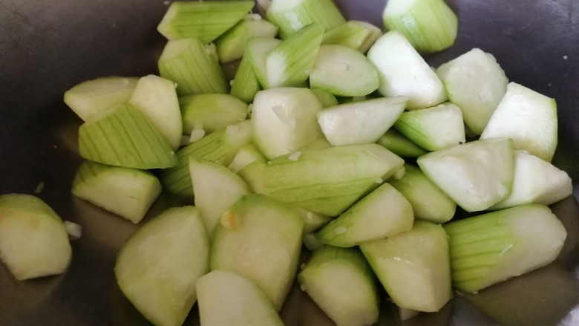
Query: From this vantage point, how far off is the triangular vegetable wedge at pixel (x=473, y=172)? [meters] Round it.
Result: 0.32 meters
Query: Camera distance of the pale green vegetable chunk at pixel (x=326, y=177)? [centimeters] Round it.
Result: 32 centimeters
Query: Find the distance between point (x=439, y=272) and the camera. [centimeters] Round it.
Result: 31 centimeters
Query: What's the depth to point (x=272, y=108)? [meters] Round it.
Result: 0.34 meters
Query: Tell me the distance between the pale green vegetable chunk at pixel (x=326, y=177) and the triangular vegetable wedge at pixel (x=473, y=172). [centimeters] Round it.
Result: 6 centimeters
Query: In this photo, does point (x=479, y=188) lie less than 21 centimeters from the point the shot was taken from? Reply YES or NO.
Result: NO
